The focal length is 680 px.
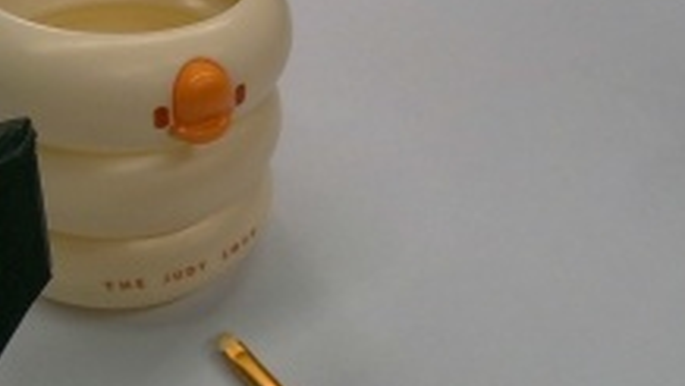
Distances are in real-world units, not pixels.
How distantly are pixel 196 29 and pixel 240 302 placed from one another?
9.9 cm

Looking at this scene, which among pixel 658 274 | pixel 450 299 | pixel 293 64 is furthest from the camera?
pixel 293 64

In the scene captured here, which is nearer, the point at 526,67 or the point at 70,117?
the point at 70,117

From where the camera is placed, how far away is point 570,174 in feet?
1.019

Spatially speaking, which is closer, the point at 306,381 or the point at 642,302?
the point at 306,381

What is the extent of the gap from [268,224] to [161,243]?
62 millimetres

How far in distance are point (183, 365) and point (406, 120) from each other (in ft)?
0.530

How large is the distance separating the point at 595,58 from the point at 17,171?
0.375 meters

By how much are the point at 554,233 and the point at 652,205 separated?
56 millimetres

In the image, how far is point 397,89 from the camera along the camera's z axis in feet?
1.114

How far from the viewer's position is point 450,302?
24.3 cm

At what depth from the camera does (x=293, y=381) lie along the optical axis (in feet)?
0.694

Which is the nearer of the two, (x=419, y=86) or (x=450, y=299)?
(x=450, y=299)

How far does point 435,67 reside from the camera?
362 mm

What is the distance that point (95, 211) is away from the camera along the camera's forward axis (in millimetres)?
184

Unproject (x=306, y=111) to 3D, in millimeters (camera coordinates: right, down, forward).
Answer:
(-17, -38, 314)

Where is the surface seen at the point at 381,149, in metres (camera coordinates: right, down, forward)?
(0.017, -0.020, 0.303)

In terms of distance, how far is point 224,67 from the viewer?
170mm

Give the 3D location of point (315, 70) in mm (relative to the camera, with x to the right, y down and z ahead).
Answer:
(-14, -62, 341)

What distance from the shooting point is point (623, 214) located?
29.5cm

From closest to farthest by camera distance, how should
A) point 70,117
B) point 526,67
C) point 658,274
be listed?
point 70,117, point 658,274, point 526,67

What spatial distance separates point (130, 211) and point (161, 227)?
1.2cm

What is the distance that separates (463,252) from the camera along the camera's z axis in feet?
0.861
